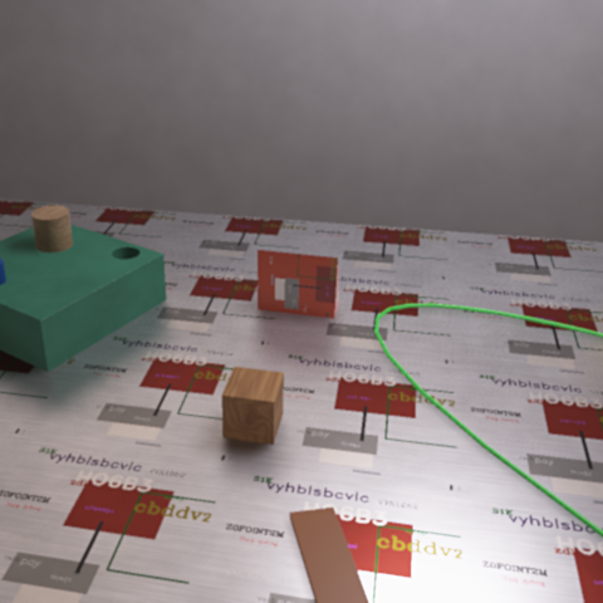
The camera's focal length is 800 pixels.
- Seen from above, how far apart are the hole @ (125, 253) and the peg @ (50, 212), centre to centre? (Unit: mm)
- 79 mm
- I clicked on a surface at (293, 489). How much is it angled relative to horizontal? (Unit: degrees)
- 0°
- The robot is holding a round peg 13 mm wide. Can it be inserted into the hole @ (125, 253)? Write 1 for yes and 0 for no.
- 1
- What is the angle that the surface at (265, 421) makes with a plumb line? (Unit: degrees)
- 0°
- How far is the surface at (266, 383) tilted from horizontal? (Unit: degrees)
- 0°
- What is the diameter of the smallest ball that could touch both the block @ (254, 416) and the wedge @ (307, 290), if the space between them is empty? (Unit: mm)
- 164 mm
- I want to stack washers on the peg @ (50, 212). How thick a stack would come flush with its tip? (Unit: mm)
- 36 mm
